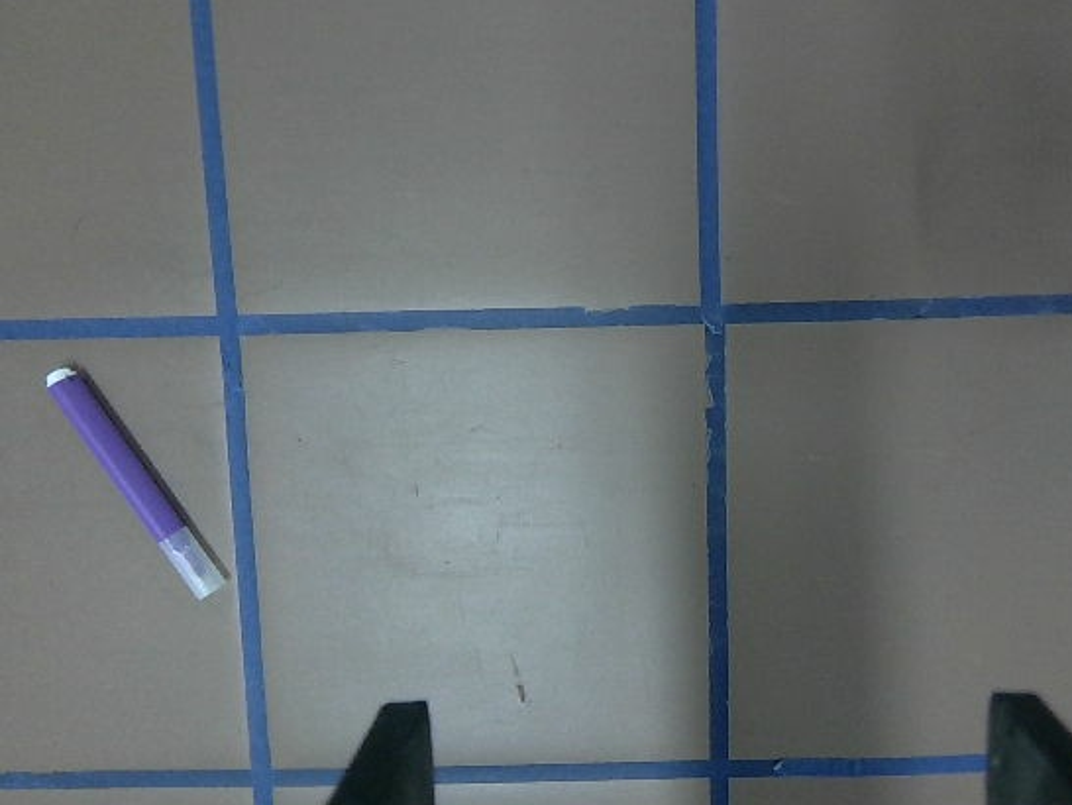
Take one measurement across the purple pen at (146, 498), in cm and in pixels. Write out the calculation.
Physical size ≈ 13.5 cm
Endpoints: (55, 369), (213, 591)
Size in pixels = sqrt((213 - 55)^2 + (591 - 369)^2) = 272 px
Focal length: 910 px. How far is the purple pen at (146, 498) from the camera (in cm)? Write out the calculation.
Depth = focal length * physical size / size in pixels = 910 * 13.5 / 272 = 45.2 cm
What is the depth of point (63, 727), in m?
0.480
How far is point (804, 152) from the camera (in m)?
0.442
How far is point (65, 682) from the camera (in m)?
0.477
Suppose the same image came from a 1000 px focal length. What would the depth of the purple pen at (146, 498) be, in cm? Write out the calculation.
Depth = focal length * physical size / size in pixels = 1000 * 13.5 / 272 = 49.6 cm
